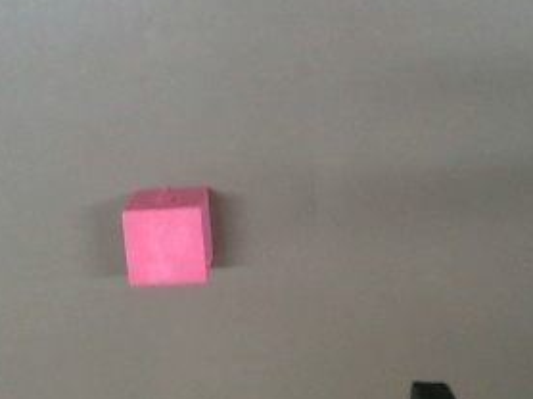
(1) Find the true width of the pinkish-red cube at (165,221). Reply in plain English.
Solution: Approximately 6.4 cm.
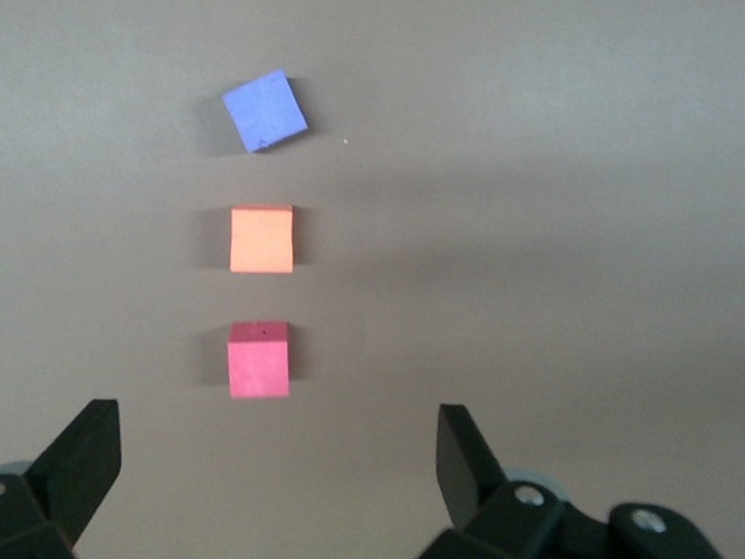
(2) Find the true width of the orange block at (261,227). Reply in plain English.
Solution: Approximately 5.8 cm.
